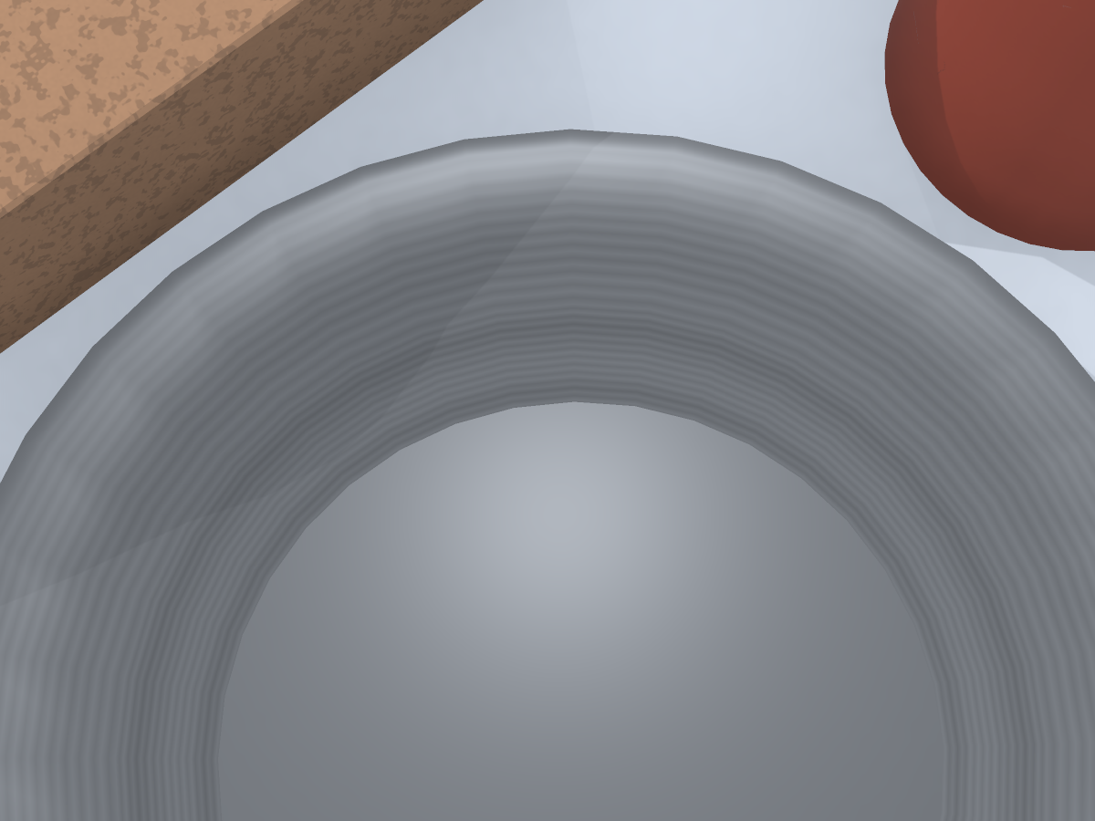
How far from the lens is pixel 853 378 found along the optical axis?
0.328 meters

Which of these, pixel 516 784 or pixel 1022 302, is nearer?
pixel 516 784

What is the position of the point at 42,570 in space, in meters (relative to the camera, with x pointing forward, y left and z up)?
(0.316, 0.079, -0.025)

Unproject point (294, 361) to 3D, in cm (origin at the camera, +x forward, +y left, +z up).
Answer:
(32.7, 4.1, 0.8)

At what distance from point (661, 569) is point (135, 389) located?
0.292 feet

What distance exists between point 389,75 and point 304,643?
100 mm

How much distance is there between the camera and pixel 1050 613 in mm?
318

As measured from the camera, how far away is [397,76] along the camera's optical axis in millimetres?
351

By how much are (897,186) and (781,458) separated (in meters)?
0.053

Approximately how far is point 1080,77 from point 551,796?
135 millimetres

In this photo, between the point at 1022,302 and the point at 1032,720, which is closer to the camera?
the point at 1032,720

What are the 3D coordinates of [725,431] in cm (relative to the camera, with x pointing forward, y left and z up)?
(33.2, -2.9, -0.3)

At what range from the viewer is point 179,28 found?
11.96 inches

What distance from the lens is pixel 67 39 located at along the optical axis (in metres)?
0.303

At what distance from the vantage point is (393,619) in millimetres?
325

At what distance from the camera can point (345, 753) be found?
0.320m

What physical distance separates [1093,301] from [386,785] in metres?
0.142

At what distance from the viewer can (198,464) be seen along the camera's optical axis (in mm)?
323

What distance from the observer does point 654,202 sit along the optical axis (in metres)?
0.331

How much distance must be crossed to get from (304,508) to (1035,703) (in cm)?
12.0
